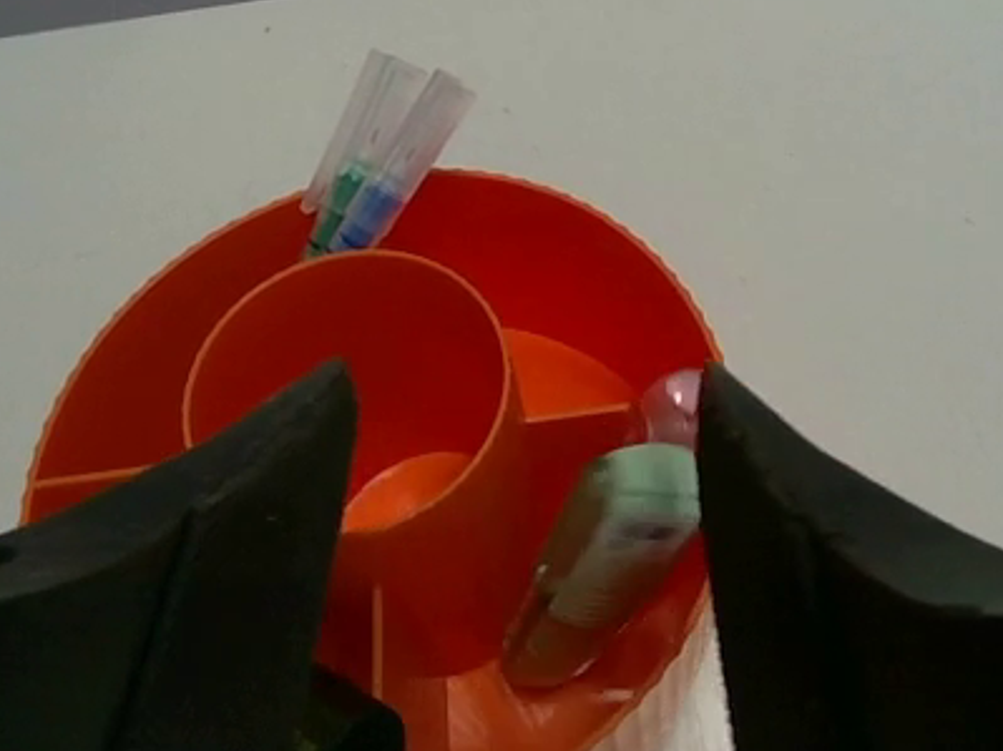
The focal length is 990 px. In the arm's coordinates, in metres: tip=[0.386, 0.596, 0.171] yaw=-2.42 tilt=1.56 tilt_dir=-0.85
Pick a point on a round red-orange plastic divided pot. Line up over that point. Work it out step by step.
Round red-orange plastic divided pot: at (566, 337)
Spot straight below the gripper: (549, 527)
Error right in the picture ≈ 0.001 m
Error up in the picture ≈ 0.070 m
Picture right, in the arm's axes = (cos(yaw), sin(yaw)) = (cos(-2.42), sin(-2.42)) = (-0.751, -0.661)
Picture up, in the arm's axes = (-sin(yaw), cos(yaw)) = (0.661, -0.751)
Move = error right × picture right + error up × picture up = 0.001 × (-0.751, -0.661) + 0.070 × (0.661, -0.751) = (0.046, -0.053) m
Goal = tip + move = (0.386, 0.596) + (0.046, -0.053) = (0.432, 0.543) m
Length of the move = √(0.046² + (-0.053)²) = 0.070 m
Lined up to begin with (within 0.02 m)? 0.070 ≥ 0.02, so no
